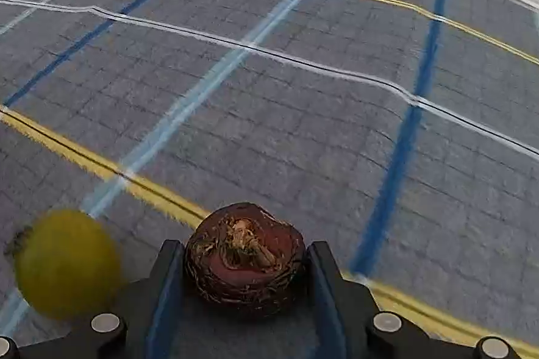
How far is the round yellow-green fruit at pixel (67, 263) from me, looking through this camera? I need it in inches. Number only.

3.9

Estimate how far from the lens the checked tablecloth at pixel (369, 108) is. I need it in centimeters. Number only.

17.7

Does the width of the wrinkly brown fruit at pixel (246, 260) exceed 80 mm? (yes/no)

no

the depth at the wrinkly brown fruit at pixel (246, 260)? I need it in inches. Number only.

4.1

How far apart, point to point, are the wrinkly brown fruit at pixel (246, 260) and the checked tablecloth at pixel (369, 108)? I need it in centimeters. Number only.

11.0

